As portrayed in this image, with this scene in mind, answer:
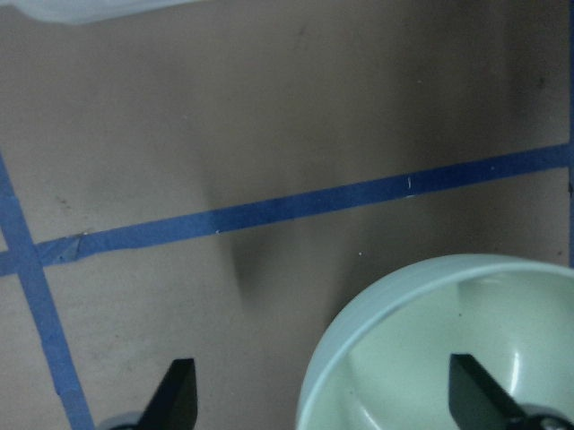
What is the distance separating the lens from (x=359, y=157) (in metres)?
0.171

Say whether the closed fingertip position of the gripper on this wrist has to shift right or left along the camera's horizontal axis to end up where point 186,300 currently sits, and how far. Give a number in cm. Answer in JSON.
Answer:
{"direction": "left", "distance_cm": 5.5}

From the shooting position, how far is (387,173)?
0.174 metres

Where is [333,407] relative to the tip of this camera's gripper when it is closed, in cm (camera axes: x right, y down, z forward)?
(0.7, 2.3, 1.6)

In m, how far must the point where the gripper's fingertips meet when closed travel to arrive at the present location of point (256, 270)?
0.046

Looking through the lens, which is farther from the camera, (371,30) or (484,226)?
(484,226)

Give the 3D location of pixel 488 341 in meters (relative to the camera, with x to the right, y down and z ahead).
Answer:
(0.091, 0.058, 0.189)

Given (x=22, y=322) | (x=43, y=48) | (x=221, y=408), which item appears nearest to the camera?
(x=43, y=48)

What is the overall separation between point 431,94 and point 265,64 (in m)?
0.068

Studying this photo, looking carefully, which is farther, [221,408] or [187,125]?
[221,408]

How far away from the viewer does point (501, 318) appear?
18.3 centimetres

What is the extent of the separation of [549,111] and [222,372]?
181mm

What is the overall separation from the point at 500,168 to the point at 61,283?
19.0cm

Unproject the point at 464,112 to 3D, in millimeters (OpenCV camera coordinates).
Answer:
(72, -42, 172)

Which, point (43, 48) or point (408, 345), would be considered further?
point (408, 345)

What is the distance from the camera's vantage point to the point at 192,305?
178 millimetres

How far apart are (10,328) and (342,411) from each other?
0.473 feet

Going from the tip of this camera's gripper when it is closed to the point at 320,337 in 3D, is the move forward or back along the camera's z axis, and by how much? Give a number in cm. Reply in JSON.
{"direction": "forward", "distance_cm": 2.9}

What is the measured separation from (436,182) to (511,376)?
9.8 centimetres

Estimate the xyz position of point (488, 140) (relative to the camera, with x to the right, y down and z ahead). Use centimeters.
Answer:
(8.4, -3.2, 17.6)

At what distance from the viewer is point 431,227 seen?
18.2 cm

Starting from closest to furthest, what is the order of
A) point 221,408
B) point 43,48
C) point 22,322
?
point 43,48 → point 22,322 → point 221,408

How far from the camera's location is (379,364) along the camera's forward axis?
7.45 inches

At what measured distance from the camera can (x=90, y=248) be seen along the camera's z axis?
6.61 inches

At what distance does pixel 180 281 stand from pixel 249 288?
29mm

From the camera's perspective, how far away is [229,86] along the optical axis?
0.522ft

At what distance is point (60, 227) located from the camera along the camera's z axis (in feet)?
0.540
